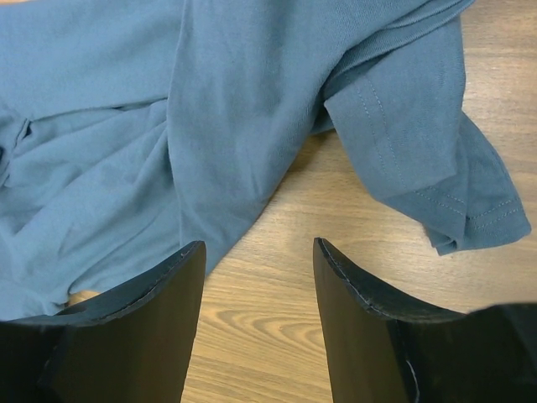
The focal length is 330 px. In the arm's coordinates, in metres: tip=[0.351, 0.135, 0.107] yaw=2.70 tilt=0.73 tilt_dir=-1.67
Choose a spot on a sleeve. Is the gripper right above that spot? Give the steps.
Sleeve: at (419, 160)
Going straight down, the gripper lands at: (297, 209)
Gap right in the picture ≈ 0.070 m
Gap up in the picture ≈ 0.036 m
Picture right, in the arm's axes = (cos(yaw), sin(yaw)) = (cos(2.70), sin(2.70)) = (-0.904, 0.427)
Picture up, in the arm's axes = (-sin(yaw), cos(yaw)) = (-0.427, -0.904)
Move = gap right × picture right + gap up × picture up = 0.070 × (-0.904, 0.427) + 0.036 × (-0.427, -0.904) = (-0.079, -0.003) m
Target = tip + move = (0.351, 0.135) + (-0.079, -0.003) = (0.272, 0.132) m
Length of the move = √((-0.079)² + (-0.003)²) = 0.079 m
Lined up (within 0.02 m)? 0.079 ≥ 0.02, so no
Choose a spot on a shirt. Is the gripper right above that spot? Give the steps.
Shirt: at (127, 126)
Going straight down, the gripper lands at: (297, 209)
Gap right in the picture ≈ -0.124 m
Gap up in the picture ≈ 0.059 m
Picture right, in the arm's axes = (cos(yaw), sin(yaw)) = (cos(2.70), sin(2.70)) = (-0.904, 0.427)
Picture up, in the arm's axes = (-sin(yaw), cos(yaw)) = (-0.427, -0.904)
Move = gap right × picture right + gap up × picture up = -0.124 × (-0.904, 0.427) + 0.059 × (-0.427, -0.904) = (0.087, -0.106) m
Target = tip + move = (0.351, 0.135) + (0.087, -0.106) = (0.438, 0.029) m
Length of the move = √(0.087² + (-0.106)²) = 0.137 m
Lined up (within 0.02 m)? 0.137 ≥ 0.02, so no
